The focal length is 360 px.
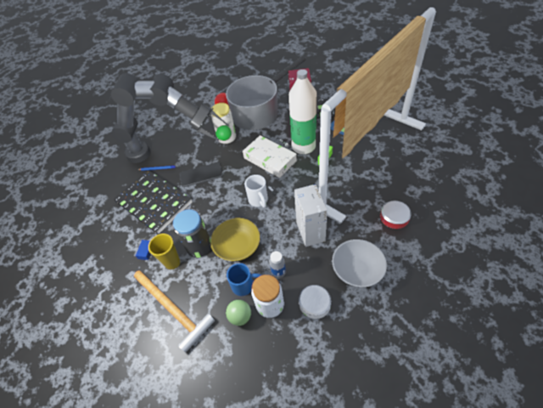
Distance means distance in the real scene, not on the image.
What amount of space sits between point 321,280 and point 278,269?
0.132 metres

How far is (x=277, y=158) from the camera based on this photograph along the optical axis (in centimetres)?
128.4

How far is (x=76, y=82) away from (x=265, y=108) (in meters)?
1.080

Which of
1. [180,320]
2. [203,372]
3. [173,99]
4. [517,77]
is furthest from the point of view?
[517,77]

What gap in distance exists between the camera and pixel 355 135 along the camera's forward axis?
40.98 inches

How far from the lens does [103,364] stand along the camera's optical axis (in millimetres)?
943

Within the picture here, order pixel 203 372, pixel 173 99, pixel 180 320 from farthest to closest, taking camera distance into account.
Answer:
1. pixel 173 99
2. pixel 180 320
3. pixel 203 372

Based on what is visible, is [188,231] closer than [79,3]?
Yes

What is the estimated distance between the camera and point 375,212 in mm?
1159

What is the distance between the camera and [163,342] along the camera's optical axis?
3.166 feet

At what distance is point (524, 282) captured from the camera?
98.7 centimetres

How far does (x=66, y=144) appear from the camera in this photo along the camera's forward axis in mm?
1496

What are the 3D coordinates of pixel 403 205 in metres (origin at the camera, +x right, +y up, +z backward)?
(0.403, -0.004, -1.123)

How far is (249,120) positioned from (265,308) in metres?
0.766

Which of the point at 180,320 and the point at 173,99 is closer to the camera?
the point at 180,320

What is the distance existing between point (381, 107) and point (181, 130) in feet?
2.638

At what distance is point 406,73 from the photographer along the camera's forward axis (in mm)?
1124

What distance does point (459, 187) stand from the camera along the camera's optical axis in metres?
1.188

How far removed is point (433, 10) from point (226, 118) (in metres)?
0.721

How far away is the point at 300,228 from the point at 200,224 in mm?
303

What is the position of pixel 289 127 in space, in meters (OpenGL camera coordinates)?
(0.071, 0.300, -1.429)

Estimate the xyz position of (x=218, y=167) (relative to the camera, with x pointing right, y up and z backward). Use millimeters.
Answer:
(-197, 133, -1324)

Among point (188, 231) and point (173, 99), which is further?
point (173, 99)
